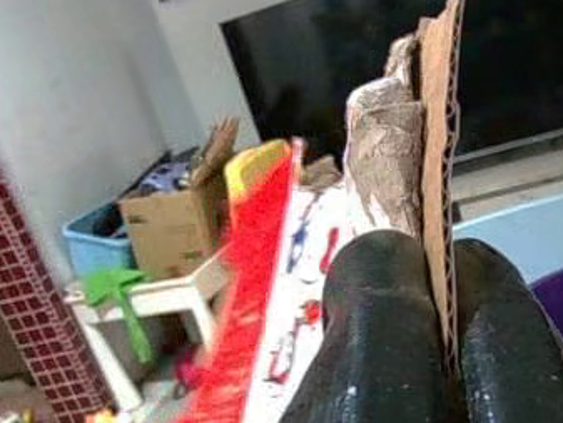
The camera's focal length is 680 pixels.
Input: Kindly provide the distance between the surface at (398, 92) and the surface at (430, 378). In mm, please.
Output: 79
Input: Can you tell if the surface at (304, 224) is more than 300 mm away from the camera? Yes or no?
Output: No.
Input: What is the distance between the camera and the surface at (430, 378) (mm)?
Output: 63
Input: How far is the surface at (398, 92) from where the picture was taken (mm)?
Output: 131
